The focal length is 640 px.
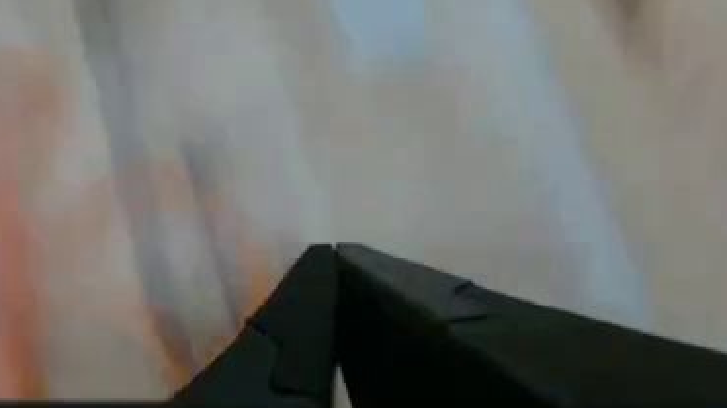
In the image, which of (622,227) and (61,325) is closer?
(61,325)

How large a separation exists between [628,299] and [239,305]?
76 millimetres

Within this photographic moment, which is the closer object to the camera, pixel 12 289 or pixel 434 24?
pixel 12 289

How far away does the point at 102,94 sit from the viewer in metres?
0.123

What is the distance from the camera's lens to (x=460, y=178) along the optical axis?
0.432 ft

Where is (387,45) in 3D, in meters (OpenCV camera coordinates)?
(0.005, -0.034, 0.136)

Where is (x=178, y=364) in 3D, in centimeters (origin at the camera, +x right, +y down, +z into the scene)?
(-3.4, 2.9, 11.4)

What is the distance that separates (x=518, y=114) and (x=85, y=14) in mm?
95

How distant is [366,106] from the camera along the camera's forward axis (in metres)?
0.132

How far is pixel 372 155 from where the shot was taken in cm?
12.9

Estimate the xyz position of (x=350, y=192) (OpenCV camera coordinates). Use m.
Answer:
(-0.003, -0.002, 0.127)

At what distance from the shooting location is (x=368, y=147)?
13.0cm

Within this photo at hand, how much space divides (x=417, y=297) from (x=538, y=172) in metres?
0.069

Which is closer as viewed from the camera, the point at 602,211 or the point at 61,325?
the point at 61,325

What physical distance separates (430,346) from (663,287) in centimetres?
8.3

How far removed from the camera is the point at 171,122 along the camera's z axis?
12.4 centimetres

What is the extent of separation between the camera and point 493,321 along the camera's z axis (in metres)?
0.067

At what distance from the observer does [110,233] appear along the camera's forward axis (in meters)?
0.117

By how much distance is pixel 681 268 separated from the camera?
5.31 inches

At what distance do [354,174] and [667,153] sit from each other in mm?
65

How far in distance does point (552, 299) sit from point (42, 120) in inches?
4.21
